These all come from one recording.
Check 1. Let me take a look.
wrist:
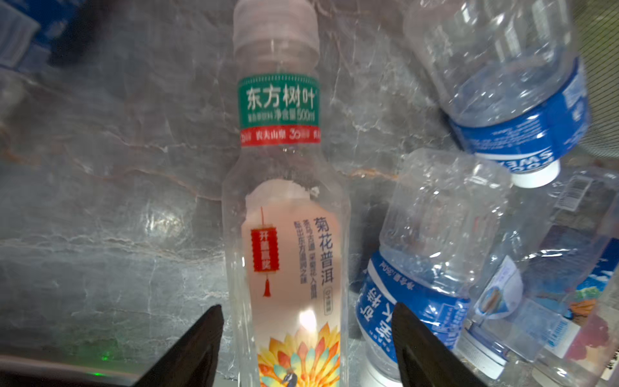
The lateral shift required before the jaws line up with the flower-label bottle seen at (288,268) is 0.3 inches to the left.
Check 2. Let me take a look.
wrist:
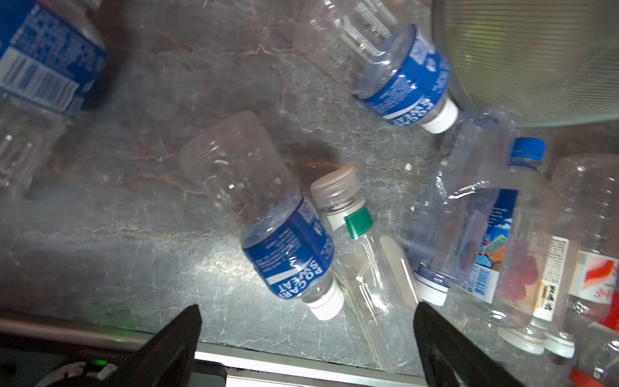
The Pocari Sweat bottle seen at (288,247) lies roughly 2.1 inches from the fingertips.
